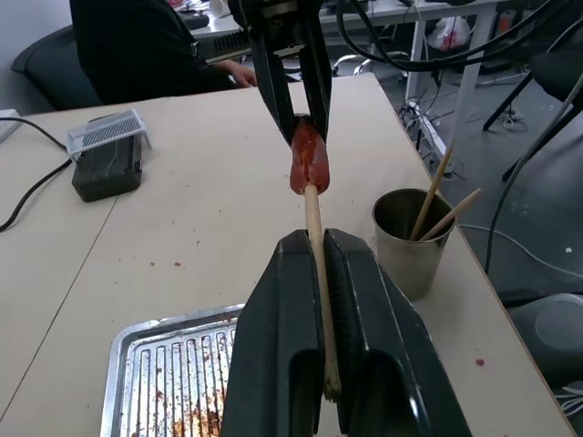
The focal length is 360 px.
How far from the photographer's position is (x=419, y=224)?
0.967ft

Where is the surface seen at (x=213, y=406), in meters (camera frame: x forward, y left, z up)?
(0.259, 0.057, -0.135)

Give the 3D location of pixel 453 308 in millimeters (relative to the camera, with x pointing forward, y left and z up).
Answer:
(303, -137, -75)

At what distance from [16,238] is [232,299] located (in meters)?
0.33

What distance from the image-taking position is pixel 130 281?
0.37 meters

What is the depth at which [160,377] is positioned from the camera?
0.28 metres

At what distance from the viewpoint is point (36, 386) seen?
0.29 metres

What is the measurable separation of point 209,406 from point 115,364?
0.09m

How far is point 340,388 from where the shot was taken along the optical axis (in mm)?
67

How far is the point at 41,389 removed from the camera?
289 millimetres

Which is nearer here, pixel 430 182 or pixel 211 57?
pixel 211 57

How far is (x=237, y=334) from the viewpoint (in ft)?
0.21

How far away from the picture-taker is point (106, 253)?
16.19 inches

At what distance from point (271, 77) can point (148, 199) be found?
1.142 ft

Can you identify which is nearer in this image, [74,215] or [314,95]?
[314,95]

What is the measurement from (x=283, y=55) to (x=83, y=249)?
1.145ft

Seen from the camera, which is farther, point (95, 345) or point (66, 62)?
point (66, 62)

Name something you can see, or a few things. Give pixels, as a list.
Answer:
- wooden skewer [316, 239]
